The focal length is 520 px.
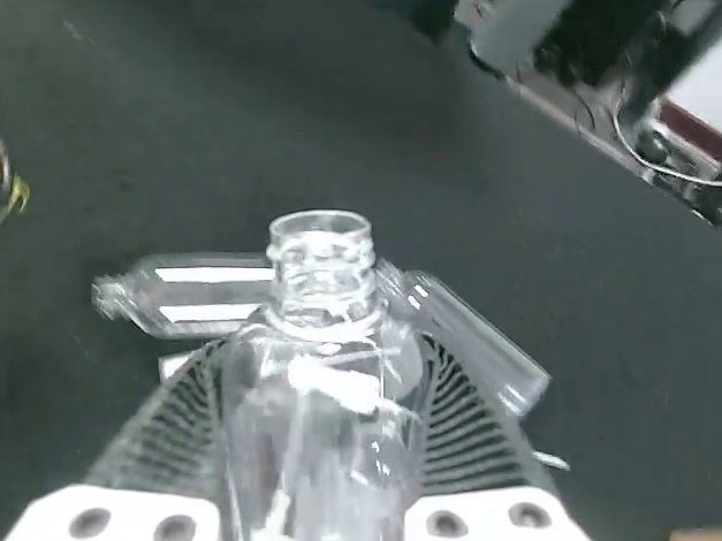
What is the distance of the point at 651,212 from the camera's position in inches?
15.29

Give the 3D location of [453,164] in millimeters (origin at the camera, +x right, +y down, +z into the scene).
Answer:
(65, -76, 372)

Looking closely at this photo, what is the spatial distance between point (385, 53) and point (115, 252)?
0.815 feet

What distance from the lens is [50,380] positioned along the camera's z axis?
0.265 m

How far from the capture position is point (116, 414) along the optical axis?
26.4cm

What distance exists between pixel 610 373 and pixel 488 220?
122 millimetres

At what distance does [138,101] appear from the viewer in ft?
1.131

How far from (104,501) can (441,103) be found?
0.369m

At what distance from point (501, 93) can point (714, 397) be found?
257 mm

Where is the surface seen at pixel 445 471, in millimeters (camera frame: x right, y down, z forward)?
(14, 34, 88)

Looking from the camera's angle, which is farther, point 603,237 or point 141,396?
point 603,237

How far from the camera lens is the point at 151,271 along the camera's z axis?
0.270m

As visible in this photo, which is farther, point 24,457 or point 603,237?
point 603,237

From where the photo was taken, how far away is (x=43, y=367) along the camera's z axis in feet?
0.874

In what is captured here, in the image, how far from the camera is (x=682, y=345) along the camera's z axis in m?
0.346

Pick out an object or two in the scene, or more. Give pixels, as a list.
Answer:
- clear plastic bottle [320,263]

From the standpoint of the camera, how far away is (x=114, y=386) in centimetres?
27.0
